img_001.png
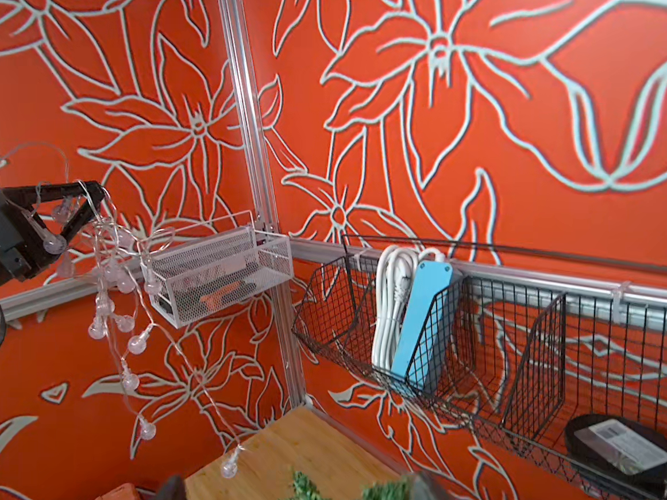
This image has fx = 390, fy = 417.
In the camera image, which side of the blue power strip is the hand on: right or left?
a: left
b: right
a: left
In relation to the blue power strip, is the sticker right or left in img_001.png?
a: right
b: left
a: right
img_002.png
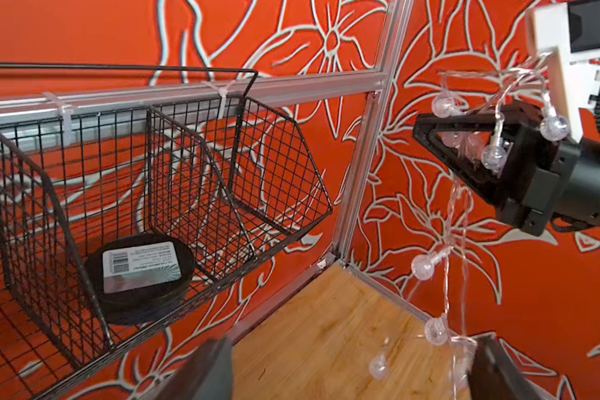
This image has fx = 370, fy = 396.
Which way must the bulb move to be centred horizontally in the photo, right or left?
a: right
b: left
b: left
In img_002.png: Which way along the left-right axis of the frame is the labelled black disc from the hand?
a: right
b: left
b: left
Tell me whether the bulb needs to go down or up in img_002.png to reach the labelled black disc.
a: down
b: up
a: down
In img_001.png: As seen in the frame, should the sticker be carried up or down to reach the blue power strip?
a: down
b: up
b: up
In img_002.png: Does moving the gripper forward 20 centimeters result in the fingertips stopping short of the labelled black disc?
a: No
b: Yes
a: No
